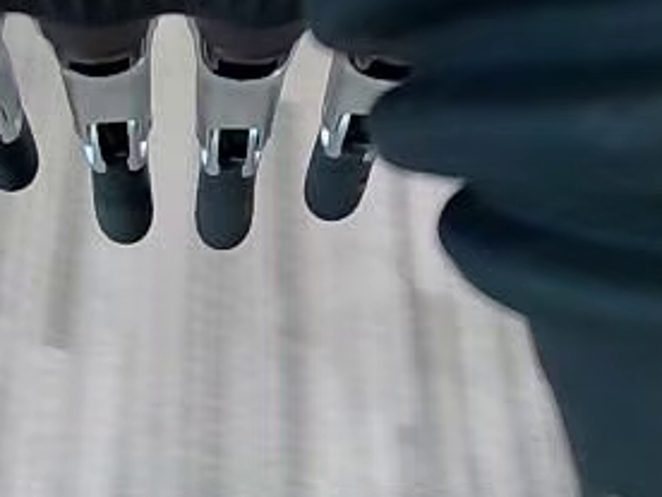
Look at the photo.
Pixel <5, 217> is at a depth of 549 mm.
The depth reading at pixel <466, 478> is 563 mm.
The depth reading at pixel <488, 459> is 573 mm.
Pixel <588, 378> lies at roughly 73 mm from the camera.
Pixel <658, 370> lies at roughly 67 mm from the camera.
